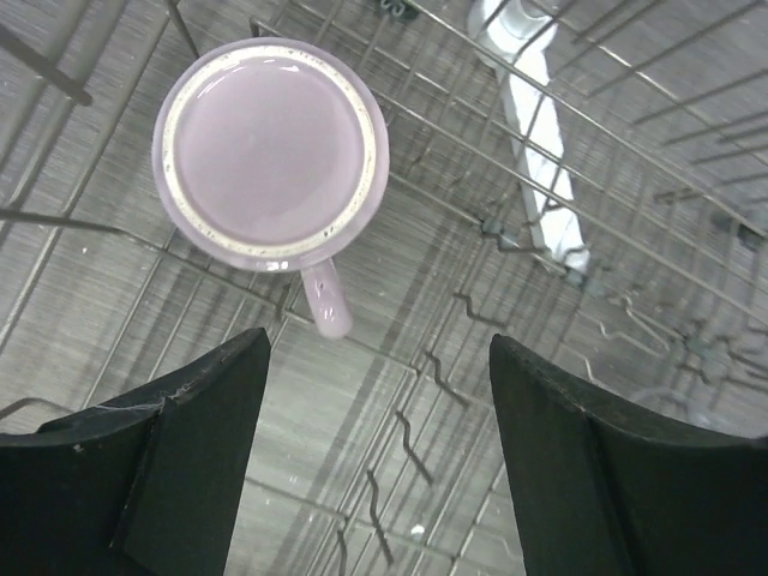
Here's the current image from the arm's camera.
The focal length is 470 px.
open gripper how much for the mug at (270, 147)? -> roughly 0.102m
